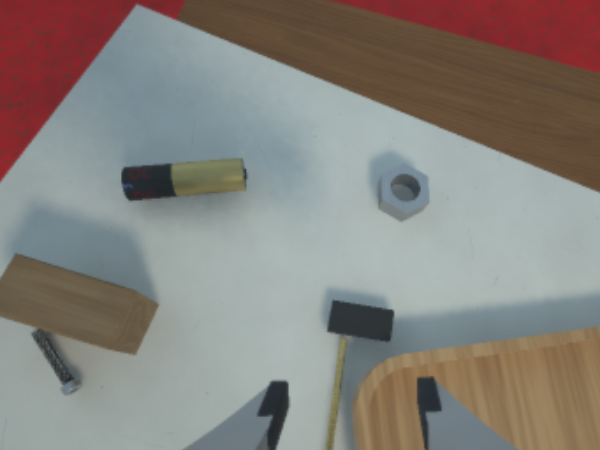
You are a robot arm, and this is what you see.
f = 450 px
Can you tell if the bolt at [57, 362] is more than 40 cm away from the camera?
no
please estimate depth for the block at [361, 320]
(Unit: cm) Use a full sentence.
The block at [361, 320] is at a depth of 27 cm.
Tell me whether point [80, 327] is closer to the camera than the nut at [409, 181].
yes
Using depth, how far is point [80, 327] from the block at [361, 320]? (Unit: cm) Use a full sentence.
Point [80, 327] and the block at [361, 320] sit about 15 cm from each other.
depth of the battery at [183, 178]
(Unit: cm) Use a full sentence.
The estimated depth of the battery at [183, 178] from the camera is 29 cm.
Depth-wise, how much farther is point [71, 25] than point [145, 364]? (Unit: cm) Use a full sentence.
Point [71, 25] sits deeper in the scene than point [145, 364], by 87 cm.
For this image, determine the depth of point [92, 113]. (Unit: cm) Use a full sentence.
From the viewpoint of this photo, point [92, 113] is 33 cm away.
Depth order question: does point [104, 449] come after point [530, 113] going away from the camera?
no
